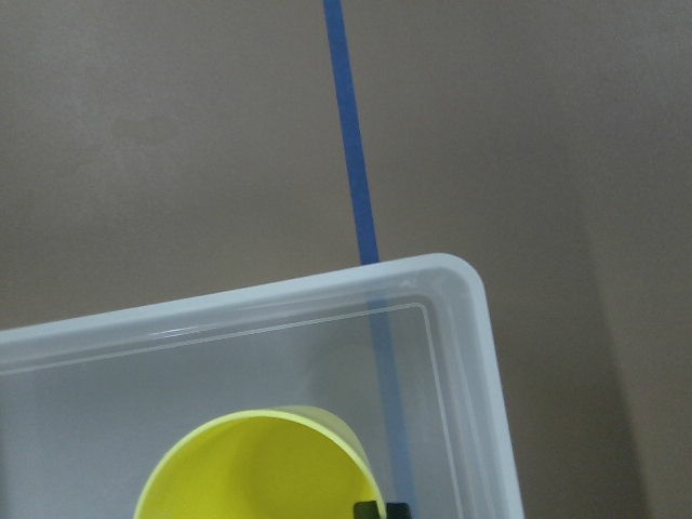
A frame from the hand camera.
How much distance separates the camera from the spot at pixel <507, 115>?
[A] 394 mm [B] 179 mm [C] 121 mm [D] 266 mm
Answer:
D
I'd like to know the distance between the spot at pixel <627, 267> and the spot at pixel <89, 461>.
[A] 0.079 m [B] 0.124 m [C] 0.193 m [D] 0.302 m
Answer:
D
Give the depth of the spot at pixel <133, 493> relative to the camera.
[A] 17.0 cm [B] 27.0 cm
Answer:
B
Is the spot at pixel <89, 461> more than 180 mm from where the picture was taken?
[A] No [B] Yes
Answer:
B
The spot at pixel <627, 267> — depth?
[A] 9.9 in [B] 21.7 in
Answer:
A
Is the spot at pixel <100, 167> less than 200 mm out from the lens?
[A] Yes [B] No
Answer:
B
